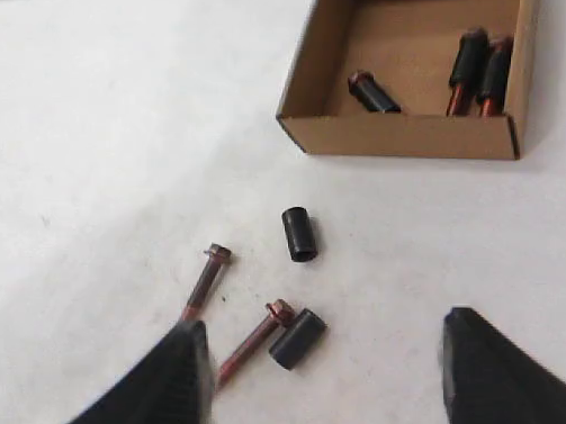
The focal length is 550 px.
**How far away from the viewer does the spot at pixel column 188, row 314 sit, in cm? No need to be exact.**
39 cm.

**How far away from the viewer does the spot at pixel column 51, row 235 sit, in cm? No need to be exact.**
50 cm.

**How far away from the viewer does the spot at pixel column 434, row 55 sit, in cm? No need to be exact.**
39 cm.

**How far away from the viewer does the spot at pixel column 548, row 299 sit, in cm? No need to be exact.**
29 cm.

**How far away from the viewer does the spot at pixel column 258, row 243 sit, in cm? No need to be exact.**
40 cm.

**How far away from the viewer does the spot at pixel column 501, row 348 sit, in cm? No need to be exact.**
9 cm.

